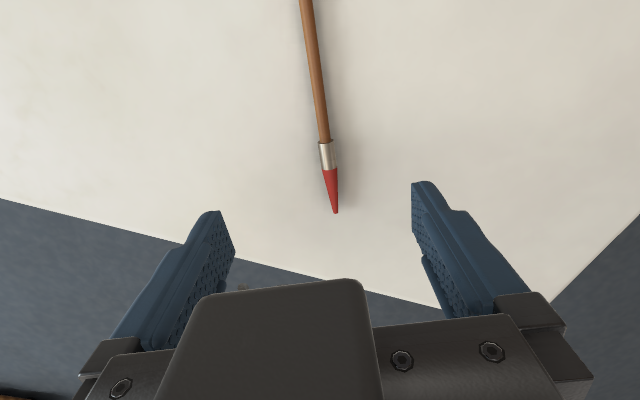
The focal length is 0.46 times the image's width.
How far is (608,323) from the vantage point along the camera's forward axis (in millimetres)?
1612

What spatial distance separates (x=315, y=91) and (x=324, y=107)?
18 millimetres

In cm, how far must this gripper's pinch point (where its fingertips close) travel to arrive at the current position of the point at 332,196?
19.6

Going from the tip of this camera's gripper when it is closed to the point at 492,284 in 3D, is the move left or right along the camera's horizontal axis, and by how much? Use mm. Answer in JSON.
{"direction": "right", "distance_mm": 50}

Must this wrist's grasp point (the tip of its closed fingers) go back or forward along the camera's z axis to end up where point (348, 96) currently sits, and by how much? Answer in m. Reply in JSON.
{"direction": "forward", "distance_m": 0.154}

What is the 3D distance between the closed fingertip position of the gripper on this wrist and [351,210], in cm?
22.5

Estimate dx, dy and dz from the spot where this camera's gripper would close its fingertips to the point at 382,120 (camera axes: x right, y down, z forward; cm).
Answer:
(6.8, -9.4, 16.7)

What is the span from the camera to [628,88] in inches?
12.21

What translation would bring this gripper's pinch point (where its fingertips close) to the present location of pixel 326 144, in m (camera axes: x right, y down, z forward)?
(0.008, -0.068, 0.162)

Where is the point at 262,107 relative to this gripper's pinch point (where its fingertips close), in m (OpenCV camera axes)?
(-0.059, -0.106, 0.159)

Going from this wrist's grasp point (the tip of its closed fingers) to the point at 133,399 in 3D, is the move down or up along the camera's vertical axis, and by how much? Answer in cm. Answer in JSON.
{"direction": "down", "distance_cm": 3.2}

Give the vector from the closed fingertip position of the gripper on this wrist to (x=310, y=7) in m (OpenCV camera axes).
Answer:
(-0.007, -0.177, 0.107)

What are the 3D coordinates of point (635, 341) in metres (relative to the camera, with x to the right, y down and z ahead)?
(1.741, 0.781, 1.687)

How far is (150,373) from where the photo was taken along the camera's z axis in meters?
0.069

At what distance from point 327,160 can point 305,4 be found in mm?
143

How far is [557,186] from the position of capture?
0.365m

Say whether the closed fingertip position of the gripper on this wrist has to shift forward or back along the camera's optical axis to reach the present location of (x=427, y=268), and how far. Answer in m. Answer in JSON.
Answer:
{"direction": "back", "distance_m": 0.029}

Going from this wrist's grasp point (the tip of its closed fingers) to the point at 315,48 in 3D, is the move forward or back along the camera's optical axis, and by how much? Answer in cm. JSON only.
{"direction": "forward", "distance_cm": 12.2}

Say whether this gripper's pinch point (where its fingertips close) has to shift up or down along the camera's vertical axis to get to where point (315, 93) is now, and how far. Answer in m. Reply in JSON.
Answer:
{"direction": "up", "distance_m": 0.114}
